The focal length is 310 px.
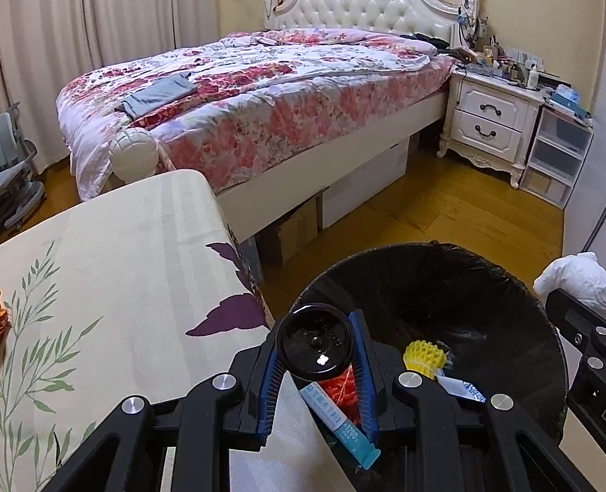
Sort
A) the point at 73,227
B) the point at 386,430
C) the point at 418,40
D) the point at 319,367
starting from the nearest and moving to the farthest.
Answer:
1. the point at 386,430
2. the point at 319,367
3. the point at 73,227
4. the point at 418,40

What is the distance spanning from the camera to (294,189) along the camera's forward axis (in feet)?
2.88

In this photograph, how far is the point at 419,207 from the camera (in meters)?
1.30

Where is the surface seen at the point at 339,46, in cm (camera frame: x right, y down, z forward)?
(17.5, -102.4, 131.9)

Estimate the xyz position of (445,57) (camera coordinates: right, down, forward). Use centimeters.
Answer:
(75.6, -102.3, 129.2)

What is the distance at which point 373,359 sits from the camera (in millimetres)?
87

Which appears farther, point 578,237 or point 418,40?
point 418,40

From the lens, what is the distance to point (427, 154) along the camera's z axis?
1.69m

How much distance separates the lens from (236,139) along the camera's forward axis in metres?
0.64

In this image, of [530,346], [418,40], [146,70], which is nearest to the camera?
[530,346]

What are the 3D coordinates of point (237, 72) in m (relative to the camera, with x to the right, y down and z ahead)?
(-0.176, -0.455, 0.701)

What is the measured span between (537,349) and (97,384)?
36.4 cm

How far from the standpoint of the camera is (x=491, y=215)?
1.24 metres

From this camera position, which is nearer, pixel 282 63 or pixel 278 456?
pixel 278 456

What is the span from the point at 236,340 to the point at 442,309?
0.864 ft

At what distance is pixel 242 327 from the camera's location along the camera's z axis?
176 millimetres

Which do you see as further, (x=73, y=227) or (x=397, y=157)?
(x=397, y=157)

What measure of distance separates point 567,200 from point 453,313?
160.2cm

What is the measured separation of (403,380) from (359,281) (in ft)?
0.79

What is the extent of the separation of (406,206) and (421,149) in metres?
0.65

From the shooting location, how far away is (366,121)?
974 millimetres

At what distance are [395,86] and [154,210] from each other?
105.5 centimetres

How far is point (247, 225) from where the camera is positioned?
0.80m
